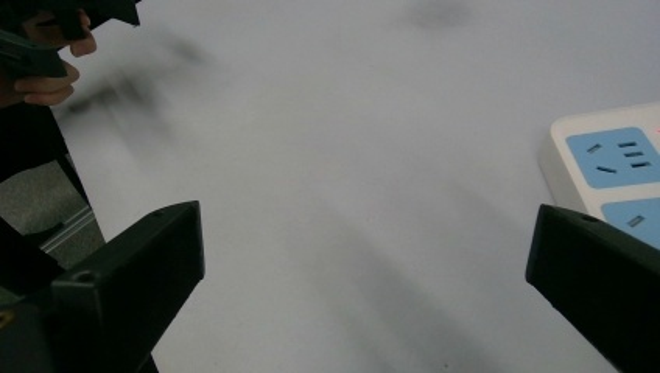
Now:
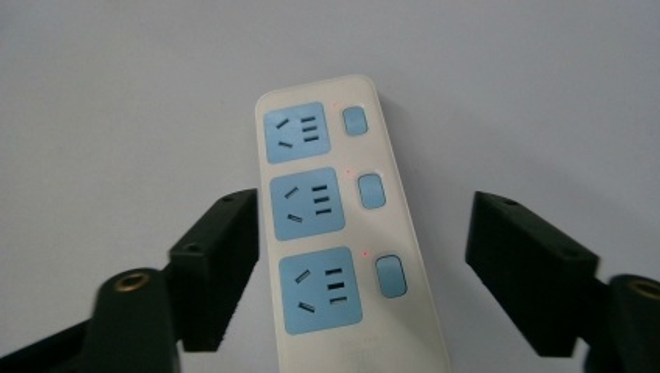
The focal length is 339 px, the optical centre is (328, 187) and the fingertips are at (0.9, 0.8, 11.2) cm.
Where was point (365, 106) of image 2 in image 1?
out of view
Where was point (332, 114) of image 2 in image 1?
[657, 139]
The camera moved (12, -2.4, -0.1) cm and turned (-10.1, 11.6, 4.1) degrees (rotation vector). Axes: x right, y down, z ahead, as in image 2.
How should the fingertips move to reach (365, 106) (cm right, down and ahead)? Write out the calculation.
Same point in image 1: out of view, so can't triangulate
Estimated depth ~ 18.5 cm
Right of the camera = (x - centre x) * depth / focal length = (365 - 328) * 18.5 / 339 = 2.0 cm
Down from the camera = (y - centre y) * depth / focal length = (106 - 187) * 18.5 / 339 = -4.4 cm
From the fingertips = (right, down, depth) - fingertips = (2.0, -4.4, 18.5) - (0.9, 0.8, 11.2) = (1.1, -5.2, 7.3) cm
Between the fingers? no
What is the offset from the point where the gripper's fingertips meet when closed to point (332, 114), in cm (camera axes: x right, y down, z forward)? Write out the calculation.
Same point in image 1: (657, 139)
Lens distortion: small
With the camera's turn undone = (657, 139) rotated by (10.1, -11.6, -4.1) degrees = (549, 69)
Shift in x = 549 - 332 = 217 px
Pixels from centre = 549 - 328 = 221 px
Depth = (focal length * move right - pixels from centre * move ahead) / shift = (339 * 12 - 221 * (-0.1)) / 217 = (4068 - (-22.1)) / 217 = 4090.1 / 217 = 18.8 cm
Right of the camera = (x - centre x) * depth / focal length = (332 - 328) * 18.8 / 339 = 0.2 cm
Down from the camera = (y - centre y) * depth / focal length = (114 - 187) * 18.8 / 339 = -4.0 cm
From the fingertips = (right, down, depth) - fingertips = (0.2, -4.0, 18.8) - (0.9, 0.8, 11.2) = (-0.7, -4.8, 7.6) cm
Between the fingers? no
